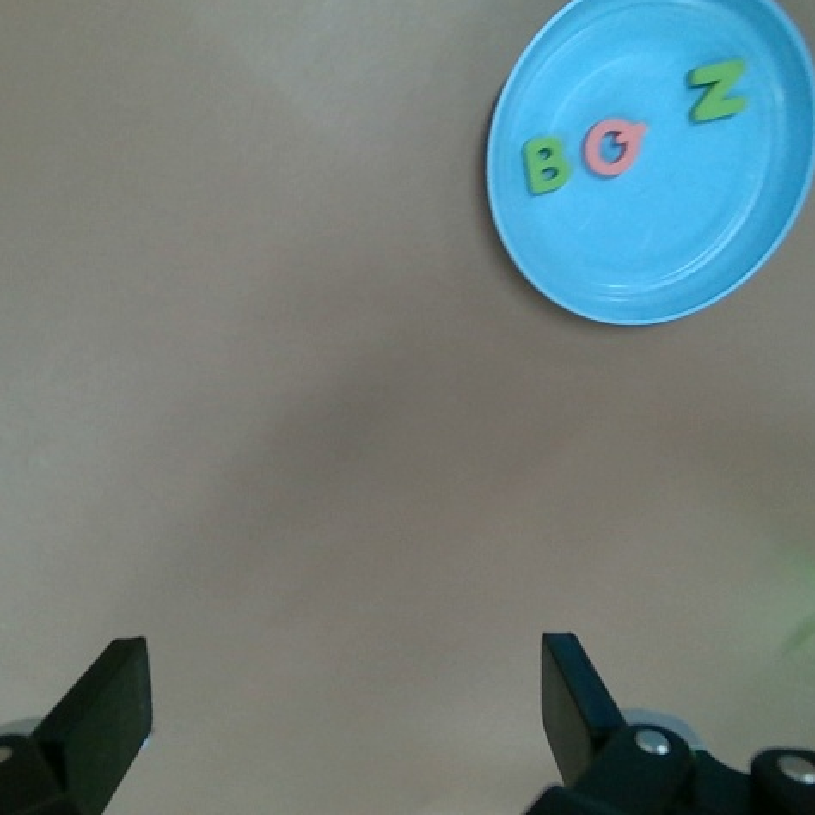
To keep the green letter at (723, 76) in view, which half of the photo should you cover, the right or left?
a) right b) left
b
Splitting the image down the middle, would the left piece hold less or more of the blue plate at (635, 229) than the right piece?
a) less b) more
a
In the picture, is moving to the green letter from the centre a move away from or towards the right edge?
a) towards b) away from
a
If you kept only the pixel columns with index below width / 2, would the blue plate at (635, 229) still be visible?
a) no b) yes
a
